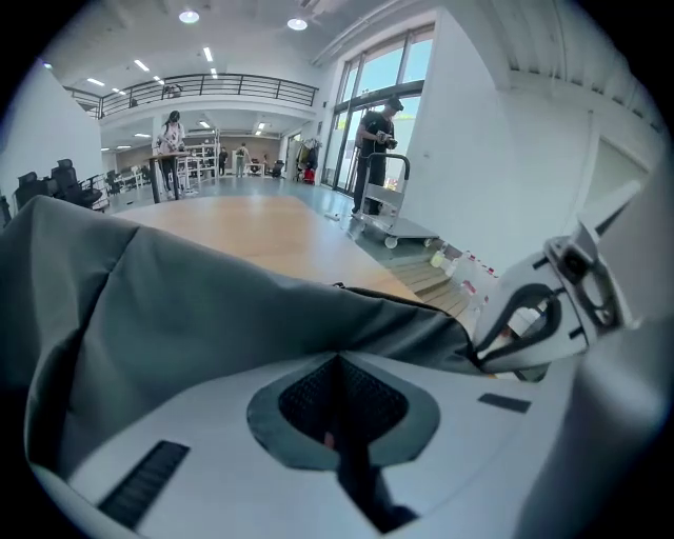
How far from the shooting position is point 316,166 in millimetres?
4525

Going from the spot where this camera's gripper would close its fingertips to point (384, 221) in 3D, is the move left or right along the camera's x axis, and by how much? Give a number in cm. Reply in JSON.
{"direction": "right", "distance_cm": 52.6}

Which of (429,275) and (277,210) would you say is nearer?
(277,210)

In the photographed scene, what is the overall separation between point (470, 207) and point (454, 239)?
44.6 cm

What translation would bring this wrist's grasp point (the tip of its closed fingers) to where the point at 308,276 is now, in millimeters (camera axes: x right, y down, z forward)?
(-49, -47, 124)

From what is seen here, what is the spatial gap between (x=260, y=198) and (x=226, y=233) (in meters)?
0.318

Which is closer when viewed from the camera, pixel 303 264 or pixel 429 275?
pixel 303 264

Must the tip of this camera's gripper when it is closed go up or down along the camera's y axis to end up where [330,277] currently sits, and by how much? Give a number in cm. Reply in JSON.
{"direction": "up", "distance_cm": 4.5}

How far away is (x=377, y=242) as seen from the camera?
165.7cm

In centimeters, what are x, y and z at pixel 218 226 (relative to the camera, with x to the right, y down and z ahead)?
(-27.5, -10.6, 31.6)

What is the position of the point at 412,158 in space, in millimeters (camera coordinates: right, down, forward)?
(1197, -1777, 2020)

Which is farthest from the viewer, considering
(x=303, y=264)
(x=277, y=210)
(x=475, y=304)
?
(x=475, y=304)

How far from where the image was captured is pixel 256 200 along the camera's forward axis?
515 millimetres

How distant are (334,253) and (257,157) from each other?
732.8cm

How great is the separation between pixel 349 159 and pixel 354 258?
4516 millimetres

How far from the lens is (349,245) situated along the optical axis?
32.8 cm

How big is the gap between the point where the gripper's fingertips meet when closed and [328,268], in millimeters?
159

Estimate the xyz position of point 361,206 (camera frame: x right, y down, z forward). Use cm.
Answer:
(29.4, -73.4, 169.3)

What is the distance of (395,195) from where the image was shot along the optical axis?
51.27 inches

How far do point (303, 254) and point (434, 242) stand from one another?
2.236 metres

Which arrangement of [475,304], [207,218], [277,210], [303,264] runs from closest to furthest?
1. [303,264]
2. [207,218]
3. [277,210]
4. [475,304]

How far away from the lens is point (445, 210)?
1786 mm

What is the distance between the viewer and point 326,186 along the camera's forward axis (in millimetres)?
4591

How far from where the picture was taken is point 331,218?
6.775 feet

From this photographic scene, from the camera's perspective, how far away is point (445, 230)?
1832 millimetres

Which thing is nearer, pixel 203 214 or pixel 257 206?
pixel 203 214

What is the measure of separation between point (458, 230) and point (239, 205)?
2276mm
